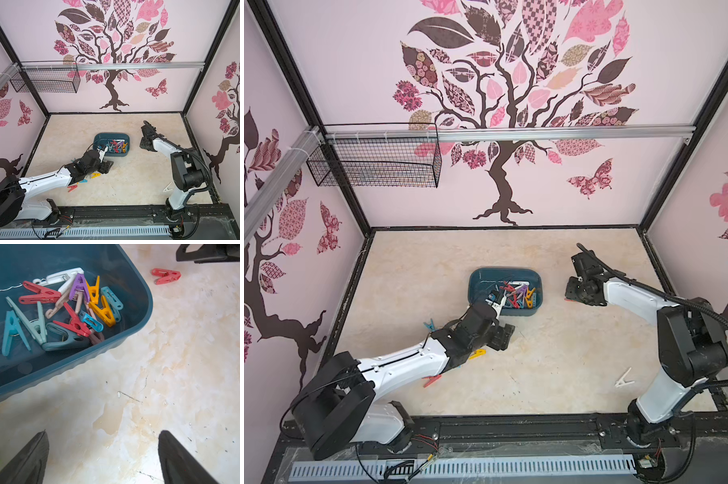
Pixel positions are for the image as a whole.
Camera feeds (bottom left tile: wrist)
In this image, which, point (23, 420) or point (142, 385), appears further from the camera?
point (142, 385)

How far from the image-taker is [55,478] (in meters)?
0.156

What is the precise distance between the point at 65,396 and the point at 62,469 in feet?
0.229

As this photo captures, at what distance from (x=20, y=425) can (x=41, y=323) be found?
0.115 meters

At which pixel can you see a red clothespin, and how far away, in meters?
(166,275), 0.300 meters

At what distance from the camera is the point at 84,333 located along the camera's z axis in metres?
0.185

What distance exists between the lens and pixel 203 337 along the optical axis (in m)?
0.283

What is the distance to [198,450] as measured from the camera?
21.6cm

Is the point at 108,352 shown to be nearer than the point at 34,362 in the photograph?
No

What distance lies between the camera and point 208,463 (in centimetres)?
21.5

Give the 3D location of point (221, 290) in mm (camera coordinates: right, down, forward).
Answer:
(204, -143, 341)

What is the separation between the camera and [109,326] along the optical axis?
8.97 inches

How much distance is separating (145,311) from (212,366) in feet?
0.502

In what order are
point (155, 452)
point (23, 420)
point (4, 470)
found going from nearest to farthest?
1. point (4, 470)
2. point (23, 420)
3. point (155, 452)

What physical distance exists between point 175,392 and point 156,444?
7.1 cm

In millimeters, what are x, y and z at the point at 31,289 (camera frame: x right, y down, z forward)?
(-130, -102, 205)

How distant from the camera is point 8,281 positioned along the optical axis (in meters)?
0.190

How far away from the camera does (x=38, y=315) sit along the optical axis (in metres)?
0.186
